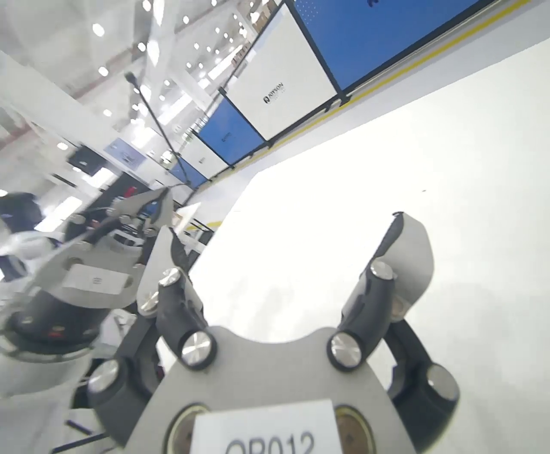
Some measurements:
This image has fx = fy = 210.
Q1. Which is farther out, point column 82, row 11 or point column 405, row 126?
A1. point column 82, row 11

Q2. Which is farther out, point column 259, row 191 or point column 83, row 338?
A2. point column 259, row 191

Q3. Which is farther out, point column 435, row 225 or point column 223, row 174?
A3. point column 223, row 174

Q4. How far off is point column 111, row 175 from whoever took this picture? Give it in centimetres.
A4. 389.9 cm

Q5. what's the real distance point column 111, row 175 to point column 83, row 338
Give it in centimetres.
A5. 500.2 cm

